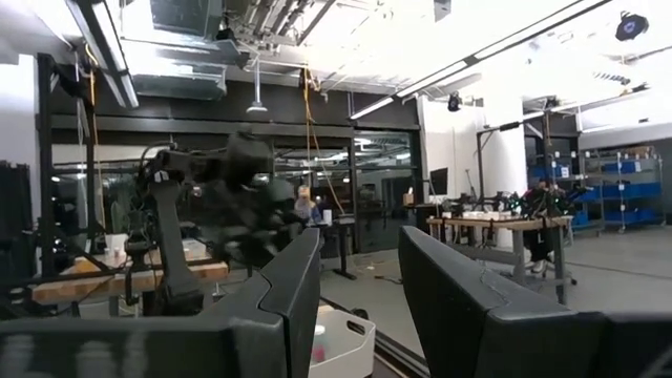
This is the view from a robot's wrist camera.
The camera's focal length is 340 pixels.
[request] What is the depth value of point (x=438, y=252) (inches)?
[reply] 3.3
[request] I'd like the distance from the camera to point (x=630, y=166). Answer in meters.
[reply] 5.786
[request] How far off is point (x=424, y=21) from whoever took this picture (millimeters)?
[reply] 3682
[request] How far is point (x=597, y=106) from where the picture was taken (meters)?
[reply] 5.778
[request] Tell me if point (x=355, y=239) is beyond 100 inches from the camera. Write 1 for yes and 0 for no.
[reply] 1
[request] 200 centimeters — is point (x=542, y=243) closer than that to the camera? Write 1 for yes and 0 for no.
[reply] 0
